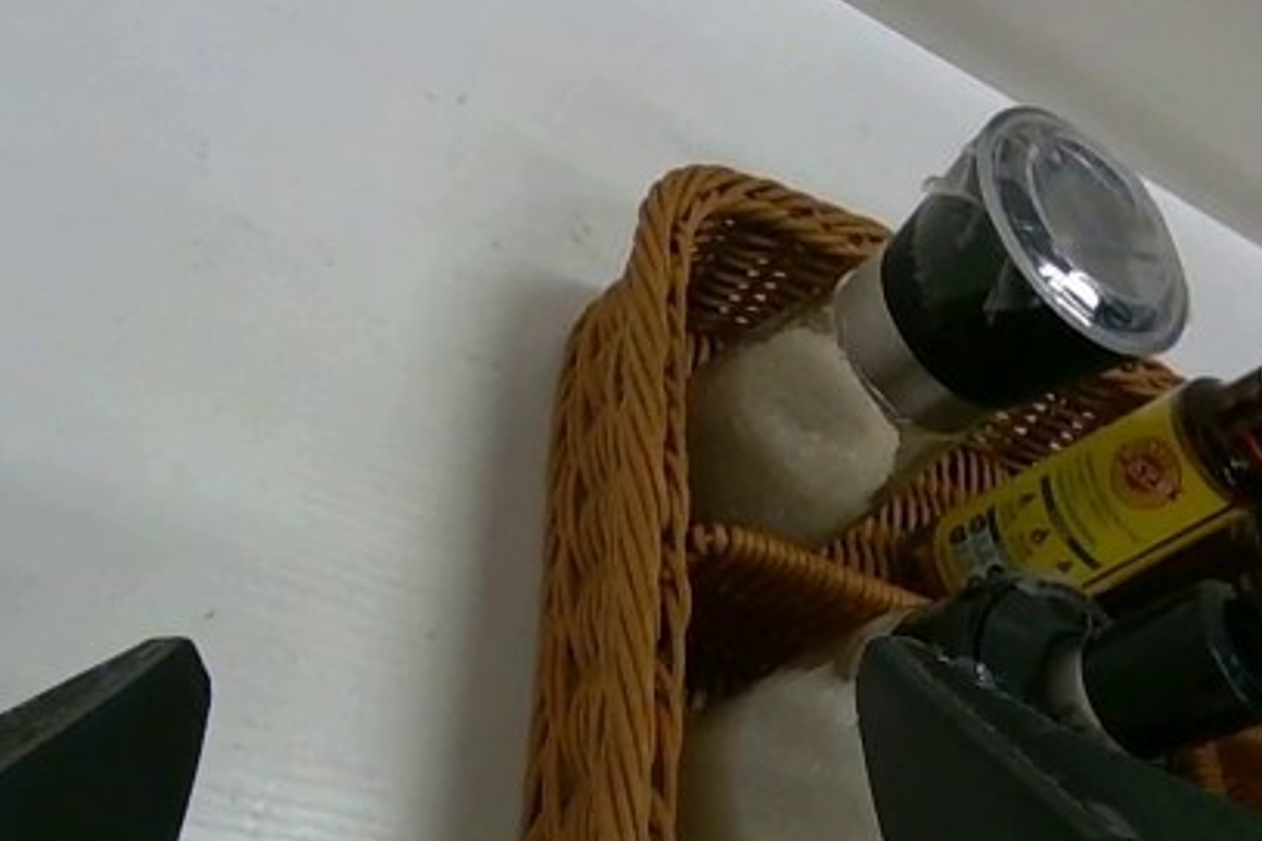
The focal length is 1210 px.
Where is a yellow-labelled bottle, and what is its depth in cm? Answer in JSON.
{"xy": [1155, 482], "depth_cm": 30.9}
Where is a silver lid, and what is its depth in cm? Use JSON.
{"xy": [1077, 221], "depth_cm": 25.6}
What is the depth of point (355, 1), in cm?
38.5
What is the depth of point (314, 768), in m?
0.271
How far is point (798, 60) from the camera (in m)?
0.500
